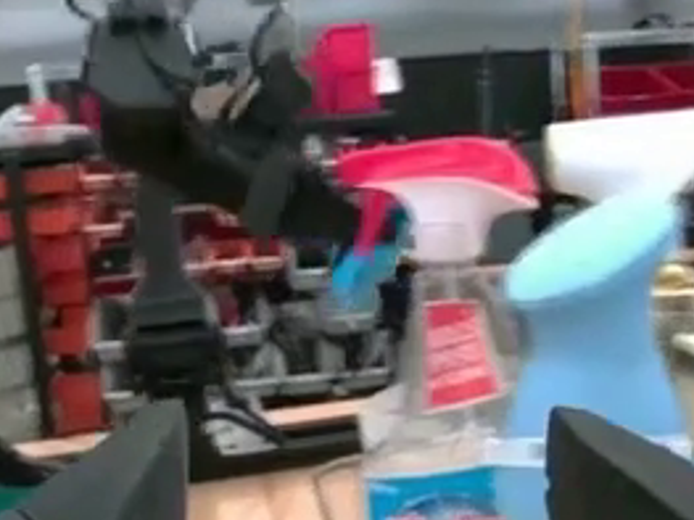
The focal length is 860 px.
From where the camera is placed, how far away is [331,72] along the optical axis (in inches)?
96.71

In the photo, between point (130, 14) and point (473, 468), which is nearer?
point (473, 468)

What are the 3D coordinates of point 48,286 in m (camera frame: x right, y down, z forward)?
(-0.942, 0.083, 2.632)

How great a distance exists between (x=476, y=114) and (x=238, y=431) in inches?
175.83

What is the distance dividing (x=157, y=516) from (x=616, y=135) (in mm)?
302

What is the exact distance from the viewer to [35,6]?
16.722 feet

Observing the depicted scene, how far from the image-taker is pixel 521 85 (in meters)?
5.084

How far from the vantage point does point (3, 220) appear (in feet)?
8.643

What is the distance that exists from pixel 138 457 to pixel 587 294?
0.615 ft

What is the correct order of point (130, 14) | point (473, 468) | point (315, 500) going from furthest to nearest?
point (315, 500), point (130, 14), point (473, 468)

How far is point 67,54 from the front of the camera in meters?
5.118

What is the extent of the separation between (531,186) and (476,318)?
68 mm

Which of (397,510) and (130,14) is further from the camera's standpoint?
(130,14)

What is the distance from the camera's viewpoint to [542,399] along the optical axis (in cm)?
26.2

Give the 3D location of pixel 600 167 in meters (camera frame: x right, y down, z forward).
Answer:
(0.100, -0.036, 0.348)

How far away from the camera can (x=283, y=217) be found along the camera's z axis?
1.796ft

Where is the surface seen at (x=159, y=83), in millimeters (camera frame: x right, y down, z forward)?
(-111, -104, 501)

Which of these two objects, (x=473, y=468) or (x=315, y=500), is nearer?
(x=473, y=468)

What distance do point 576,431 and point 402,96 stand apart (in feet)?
16.467

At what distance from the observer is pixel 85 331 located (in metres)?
2.621

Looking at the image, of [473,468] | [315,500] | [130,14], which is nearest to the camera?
[473,468]

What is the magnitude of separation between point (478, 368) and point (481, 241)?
6.1 centimetres

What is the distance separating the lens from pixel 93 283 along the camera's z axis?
2.564 m
